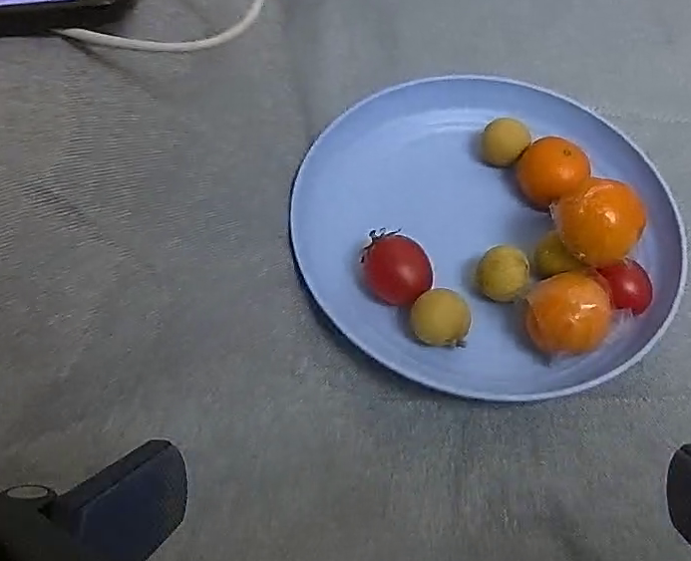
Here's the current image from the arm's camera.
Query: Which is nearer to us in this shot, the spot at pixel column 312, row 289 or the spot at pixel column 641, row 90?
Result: The spot at pixel column 312, row 289
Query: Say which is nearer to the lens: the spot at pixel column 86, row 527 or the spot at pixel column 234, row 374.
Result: The spot at pixel column 86, row 527
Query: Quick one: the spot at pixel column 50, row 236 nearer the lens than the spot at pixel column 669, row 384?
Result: Yes
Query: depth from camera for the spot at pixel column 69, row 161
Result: 23.5 centimetres
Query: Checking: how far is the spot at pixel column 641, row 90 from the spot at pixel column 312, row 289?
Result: 26.4 centimetres
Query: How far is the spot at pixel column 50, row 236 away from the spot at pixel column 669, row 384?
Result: 27.6 centimetres
